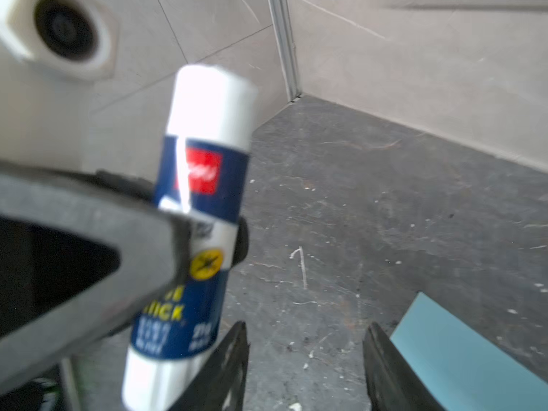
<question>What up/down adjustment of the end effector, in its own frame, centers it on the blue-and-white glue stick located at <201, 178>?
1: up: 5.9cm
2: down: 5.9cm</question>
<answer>1</answer>
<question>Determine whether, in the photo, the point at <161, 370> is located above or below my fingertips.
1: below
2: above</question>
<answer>1</answer>
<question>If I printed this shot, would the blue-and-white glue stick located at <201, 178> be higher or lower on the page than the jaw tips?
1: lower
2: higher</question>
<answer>2</answer>
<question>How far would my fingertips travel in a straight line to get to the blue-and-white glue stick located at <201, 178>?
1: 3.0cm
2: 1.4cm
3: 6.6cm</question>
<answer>3</answer>
